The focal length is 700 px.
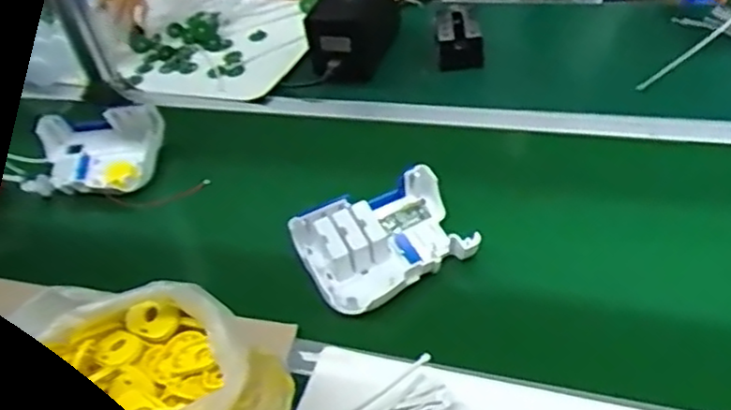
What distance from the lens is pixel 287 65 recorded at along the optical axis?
117.5 cm

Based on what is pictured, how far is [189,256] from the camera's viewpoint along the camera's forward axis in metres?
0.863

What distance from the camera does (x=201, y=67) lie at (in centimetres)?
116.2

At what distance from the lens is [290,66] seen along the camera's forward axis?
1.171 m

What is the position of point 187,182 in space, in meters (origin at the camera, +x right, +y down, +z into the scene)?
(-0.249, -0.032, 0.976)

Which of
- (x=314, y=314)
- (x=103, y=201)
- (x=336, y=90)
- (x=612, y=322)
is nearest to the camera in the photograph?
(x=612, y=322)

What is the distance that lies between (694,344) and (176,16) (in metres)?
1.037

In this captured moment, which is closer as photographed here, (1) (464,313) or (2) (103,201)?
(1) (464,313)

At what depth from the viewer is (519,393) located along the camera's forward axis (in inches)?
25.72

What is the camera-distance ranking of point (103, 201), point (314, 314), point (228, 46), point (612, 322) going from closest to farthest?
point (612, 322) → point (314, 314) → point (103, 201) → point (228, 46)

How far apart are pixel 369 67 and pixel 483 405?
0.615 meters

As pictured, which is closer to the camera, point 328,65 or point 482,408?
point 482,408

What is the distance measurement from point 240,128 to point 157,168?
131 mm

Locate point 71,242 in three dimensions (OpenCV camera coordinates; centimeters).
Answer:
(-36.7, 4.7, 86.8)

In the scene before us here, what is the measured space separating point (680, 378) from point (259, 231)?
1.680 feet

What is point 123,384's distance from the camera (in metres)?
0.547

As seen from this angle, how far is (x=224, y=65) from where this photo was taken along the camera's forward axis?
116.4cm

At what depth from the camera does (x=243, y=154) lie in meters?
1.000

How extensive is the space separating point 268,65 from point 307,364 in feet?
2.079

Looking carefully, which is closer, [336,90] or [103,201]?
[103,201]

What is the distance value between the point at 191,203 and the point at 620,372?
57.2 centimetres

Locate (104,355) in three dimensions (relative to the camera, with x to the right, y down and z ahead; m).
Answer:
(-0.219, 0.126, 0.583)

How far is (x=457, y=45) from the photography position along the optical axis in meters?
1.098
